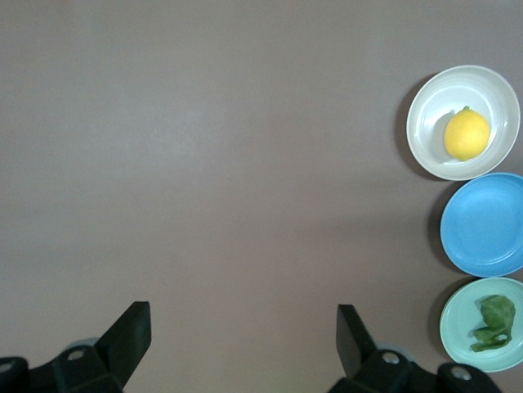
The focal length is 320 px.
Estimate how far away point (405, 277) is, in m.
0.621
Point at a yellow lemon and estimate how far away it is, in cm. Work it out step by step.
Position in the image: (467, 134)
Edge pixels: (450, 119), (482, 151)
Apparent size = √((482 − 450)² + (151 − 119)²) = 45 px
Physical size ≈ 7.8 cm
Distance from the camera = focal length × physical size / apparent size = 320 × 7.8 / 45 = 55.5 cm
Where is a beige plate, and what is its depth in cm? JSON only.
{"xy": [426, 123], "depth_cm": 56.6}
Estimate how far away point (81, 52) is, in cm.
56.4
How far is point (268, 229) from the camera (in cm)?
60.9
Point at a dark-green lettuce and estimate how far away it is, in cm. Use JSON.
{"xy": [492, 322], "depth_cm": 61.3}
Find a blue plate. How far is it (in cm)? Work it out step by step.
Position in the image: (485, 225)
Edge pixels: (481, 177), (481, 276)
Apparent size = 276 − 177 = 99 px
Physical size ≈ 19.0 cm
Distance from the camera = focal length × physical size / apparent size = 320 × 19.0 / 99 = 61.4 cm
